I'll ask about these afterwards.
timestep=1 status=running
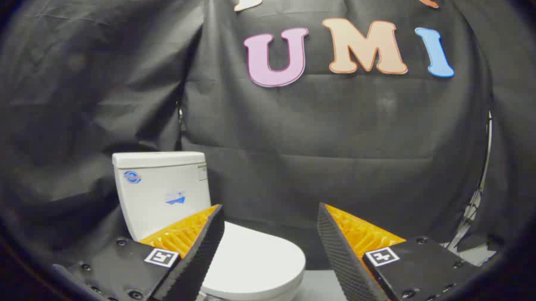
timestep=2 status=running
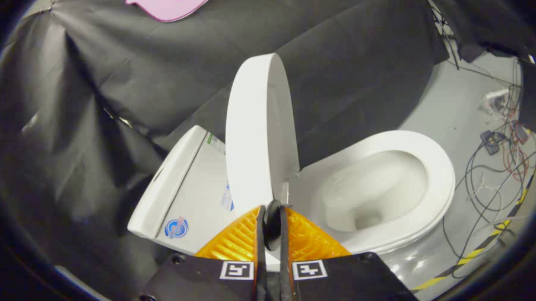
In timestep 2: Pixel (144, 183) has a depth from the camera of 50 centimetres.
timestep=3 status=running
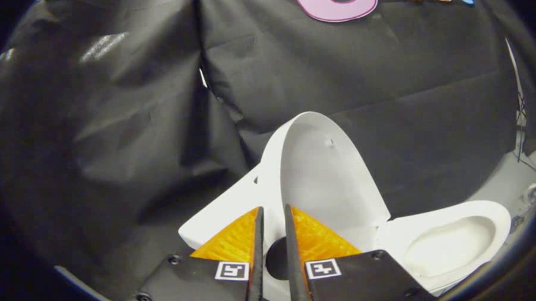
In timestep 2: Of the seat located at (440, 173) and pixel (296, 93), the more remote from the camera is pixel (296, 93).
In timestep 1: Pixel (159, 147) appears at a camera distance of 80 centimetres.
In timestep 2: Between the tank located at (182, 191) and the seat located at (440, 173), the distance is 49 centimetres.
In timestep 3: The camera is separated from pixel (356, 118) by 55 centimetres.
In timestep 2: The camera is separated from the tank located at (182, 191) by 35 centimetres.
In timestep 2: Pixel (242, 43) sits 52 centimetres from the camera.
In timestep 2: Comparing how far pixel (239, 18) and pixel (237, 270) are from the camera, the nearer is pixel (237, 270).
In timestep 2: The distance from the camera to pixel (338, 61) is 58 centimetres.
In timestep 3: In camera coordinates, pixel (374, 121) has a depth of 53 centimetres.
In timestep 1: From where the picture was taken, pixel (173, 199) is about 60 centimetres away.
